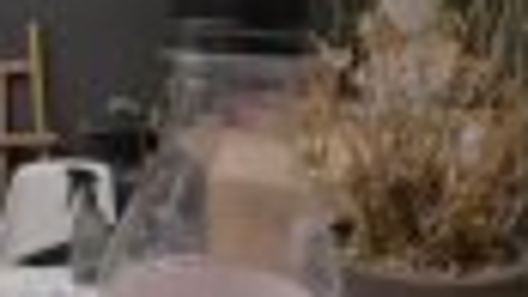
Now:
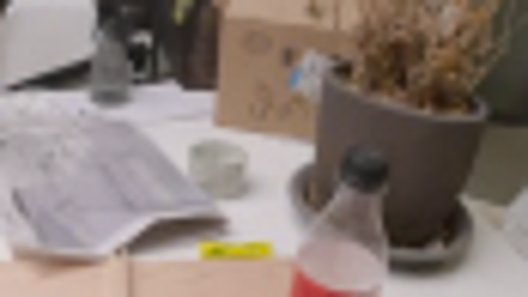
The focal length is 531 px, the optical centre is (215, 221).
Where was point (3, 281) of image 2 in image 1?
out of view
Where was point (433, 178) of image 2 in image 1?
out of view
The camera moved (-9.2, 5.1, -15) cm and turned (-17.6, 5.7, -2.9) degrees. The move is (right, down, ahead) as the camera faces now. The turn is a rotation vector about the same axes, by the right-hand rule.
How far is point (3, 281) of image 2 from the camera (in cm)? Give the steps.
Same point in image 1: out of view, so can't triangulate
Estimated depth ≈ 55.0 cm
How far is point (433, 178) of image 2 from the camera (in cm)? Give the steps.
Same point in image 1: out of view, so can't triangulate
Estimated depth ≈ 59.1 cm
